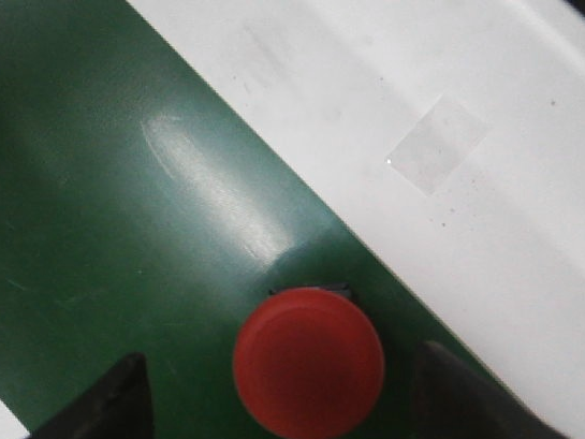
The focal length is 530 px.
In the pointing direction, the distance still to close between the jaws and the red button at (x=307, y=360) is 15 mm.
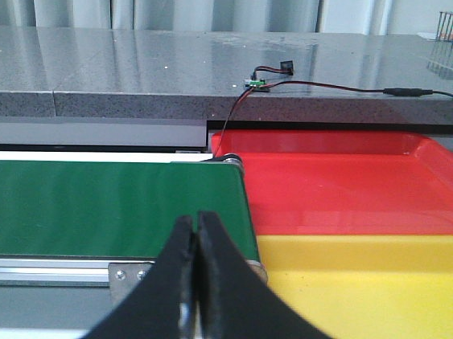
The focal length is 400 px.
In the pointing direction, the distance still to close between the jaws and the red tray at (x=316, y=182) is 377 mm.
